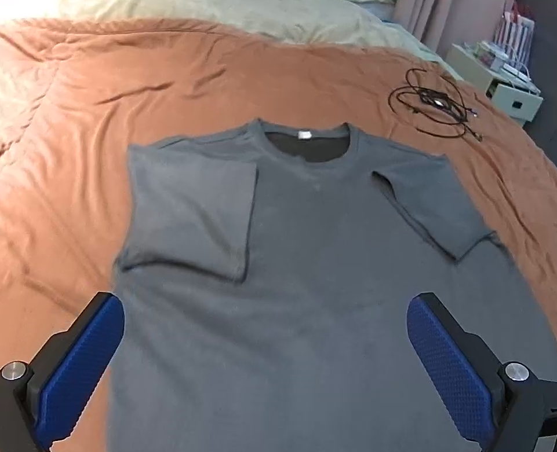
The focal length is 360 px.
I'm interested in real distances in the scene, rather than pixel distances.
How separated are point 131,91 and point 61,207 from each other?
312 mm

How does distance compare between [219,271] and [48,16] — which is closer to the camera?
[219,271]

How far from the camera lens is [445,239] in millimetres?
472

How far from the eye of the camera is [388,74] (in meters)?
0.819

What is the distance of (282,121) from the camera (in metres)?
0.617

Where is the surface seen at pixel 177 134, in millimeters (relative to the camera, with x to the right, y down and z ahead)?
(-161, -144, 544)

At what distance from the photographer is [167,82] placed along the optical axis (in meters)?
0.641

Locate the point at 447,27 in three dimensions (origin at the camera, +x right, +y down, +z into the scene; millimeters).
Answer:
(819, -918, 1380)

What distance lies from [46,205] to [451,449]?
0.540 m

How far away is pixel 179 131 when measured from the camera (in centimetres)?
55.0

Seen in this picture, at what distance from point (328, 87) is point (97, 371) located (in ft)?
2.433

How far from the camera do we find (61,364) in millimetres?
71

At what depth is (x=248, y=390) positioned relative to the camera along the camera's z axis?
0.988ft

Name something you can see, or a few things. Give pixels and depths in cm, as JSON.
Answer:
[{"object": "orange blanket", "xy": [27, 138], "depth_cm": 47.3}]

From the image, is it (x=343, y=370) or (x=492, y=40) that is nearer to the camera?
(x=343, y=370)

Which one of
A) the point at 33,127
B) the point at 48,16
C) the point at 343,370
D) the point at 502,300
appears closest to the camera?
the point at 343,370

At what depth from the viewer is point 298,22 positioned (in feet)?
2.942

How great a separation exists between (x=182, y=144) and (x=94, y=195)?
15.7 centimetres
